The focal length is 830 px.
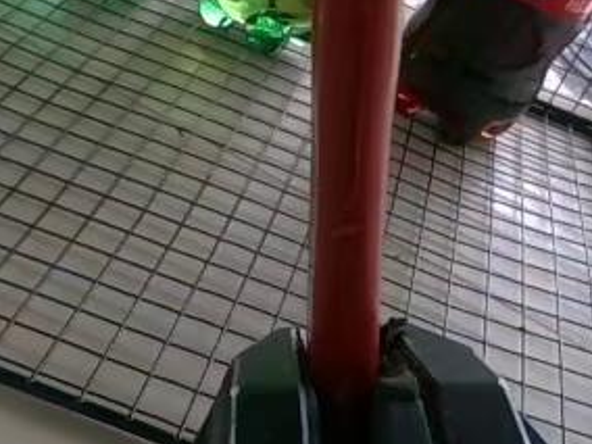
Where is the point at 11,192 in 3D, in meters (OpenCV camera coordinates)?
(-0.085, -0.009, 0.243)

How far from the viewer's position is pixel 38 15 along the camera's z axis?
12.83 inches

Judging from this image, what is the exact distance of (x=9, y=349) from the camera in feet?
0.652

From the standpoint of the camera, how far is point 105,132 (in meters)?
0.283

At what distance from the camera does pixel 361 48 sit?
0.247ft

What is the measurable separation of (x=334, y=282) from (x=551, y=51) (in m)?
0.271

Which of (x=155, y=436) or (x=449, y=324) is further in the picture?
(x=449, y=324)

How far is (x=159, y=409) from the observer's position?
0.200 meters

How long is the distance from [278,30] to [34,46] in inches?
3.97

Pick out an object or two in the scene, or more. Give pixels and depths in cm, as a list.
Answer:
- red bottle opener [361, 46]: 7.5 cm

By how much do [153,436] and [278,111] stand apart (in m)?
0.170

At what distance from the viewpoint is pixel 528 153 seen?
1.229ft

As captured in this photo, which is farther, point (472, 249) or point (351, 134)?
point (472, 249)

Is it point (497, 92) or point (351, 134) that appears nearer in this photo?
point (351, 134)

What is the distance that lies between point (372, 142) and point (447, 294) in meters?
0.206

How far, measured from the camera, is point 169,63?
33.2 centimetres

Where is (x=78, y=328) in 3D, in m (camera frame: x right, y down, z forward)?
(-0.057, 0.028, 0.211)

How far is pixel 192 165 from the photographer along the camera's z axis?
0.284 m
